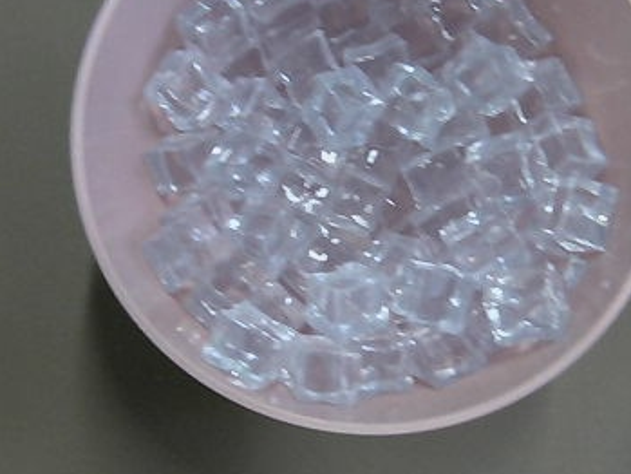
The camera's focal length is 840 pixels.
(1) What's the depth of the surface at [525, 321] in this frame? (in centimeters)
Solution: Maybe 29.6 cm.
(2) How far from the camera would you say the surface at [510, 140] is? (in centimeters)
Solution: 32.2 cm from the camera.
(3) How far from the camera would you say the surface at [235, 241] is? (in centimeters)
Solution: The surface at [235, 241] sits about 31.7 cm away.
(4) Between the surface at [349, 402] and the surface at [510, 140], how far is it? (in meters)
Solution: About 0.118 m, straight-line.
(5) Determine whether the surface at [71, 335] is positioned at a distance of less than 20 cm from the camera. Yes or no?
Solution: No
